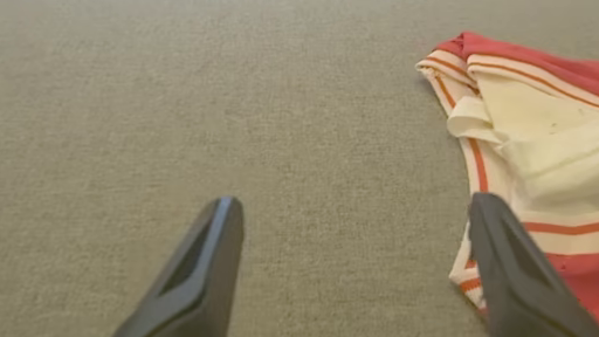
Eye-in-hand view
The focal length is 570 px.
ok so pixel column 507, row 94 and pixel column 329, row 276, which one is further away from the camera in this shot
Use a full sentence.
Given pixel column 507, row 94 and pixel column 329, row 276, the farther one from the lens is pixel column 507, row 94.

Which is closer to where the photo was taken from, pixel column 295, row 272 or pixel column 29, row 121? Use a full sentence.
Comparing pixel column 295, row 272 and pixel column 29, row 121, the smaller distance from the camera belongs to pixel column 295, row 272.

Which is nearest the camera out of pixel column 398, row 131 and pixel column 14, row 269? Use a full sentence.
Of pixel column 398, row 131 and pixel column 14, row 269, the one in front from the camera's view is pixel column 14, row 269.

